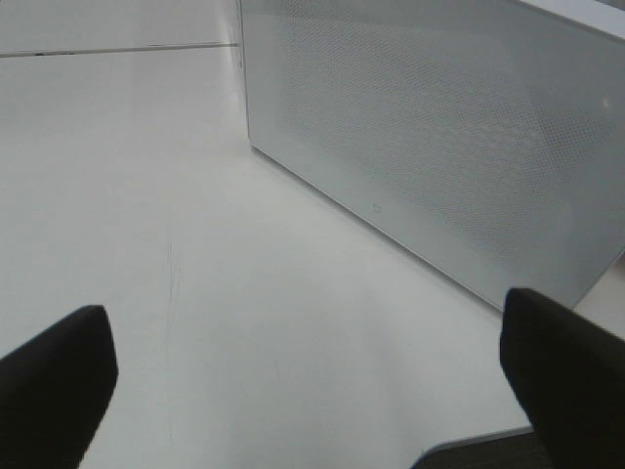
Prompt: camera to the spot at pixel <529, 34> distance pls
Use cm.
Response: 26.1 centimetres.

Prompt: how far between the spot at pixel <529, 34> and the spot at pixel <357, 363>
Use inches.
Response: 10.0 inches.

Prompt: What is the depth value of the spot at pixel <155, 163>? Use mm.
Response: 514 millimetres.

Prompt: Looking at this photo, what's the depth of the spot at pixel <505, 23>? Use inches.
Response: 10.5 inches.

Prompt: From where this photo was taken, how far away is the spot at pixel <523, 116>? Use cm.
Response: 29.0 centimetres.

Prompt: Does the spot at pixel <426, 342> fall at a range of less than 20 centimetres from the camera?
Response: No.

